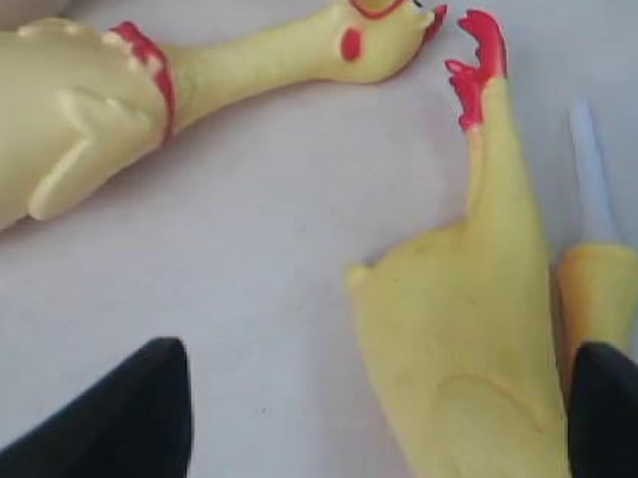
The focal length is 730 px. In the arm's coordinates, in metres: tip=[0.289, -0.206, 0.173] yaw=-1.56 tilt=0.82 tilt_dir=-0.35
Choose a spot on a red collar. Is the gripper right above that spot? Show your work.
Red collar: pixel (144, 48)
Spot straight below the gripper: (205, 455)
Error right in the image ≈ -0.042 m
Error up in the image ≈ 0.140 m
Image right, in the arm's axes = (cos(yaw), sin(yaw)) = (cos(-1.56), sin(-1.56)) = (0.011, -1.000)
Image up, in the arm's axes = (-sin(yaw), cos(yaw)) = (1.000, 0.011)
Move = error right × image right + error up × image up = -0.042 × (0.011, -1.000) + 0.140 × (1.000, 0.011) = (0.140, 0.044) m
New position = tip + move = (0.289, -0.206) + (0.140, 0.044) = (0.429, -0.162) m
Length of the move = √(0.140² + 0.044²) = 0.147 m
Lined up (within 0.02 m)? 0.147 ≥ 0.02, so no
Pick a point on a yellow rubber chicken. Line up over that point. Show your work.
Yellow rubber chicken: pixel (453, 309)
Spot straight below the gripper: (205, 455)
Error right in the image ≈ 0.072 m
Error up in the image ≈ 0.046 m
Image right, in the arm's axes = (cos(yaw), sin(yaw)) = (cos(-1.56), sin(-1.56)) = (0.011, -1.000)
Image up, in the arm's axes = (-sin(yaw), cos(yaw)) = (1.000, 0.011)
Move = error right × image right + error up × image up = 0.072 × (0.011, -1.000) + 0.046 × (1.000, 0.011) = (0.047, -0.071) m
New position = tip + move = (0.289, -0.206) + (0.047, -0.071) = (0.336, -0.277) m
Length of the move = √(0.047² + (-0.071)²) = 0.085 m
Lined up to begin with (within 0.02 m)? 0.085 ≥ 0.02, so no
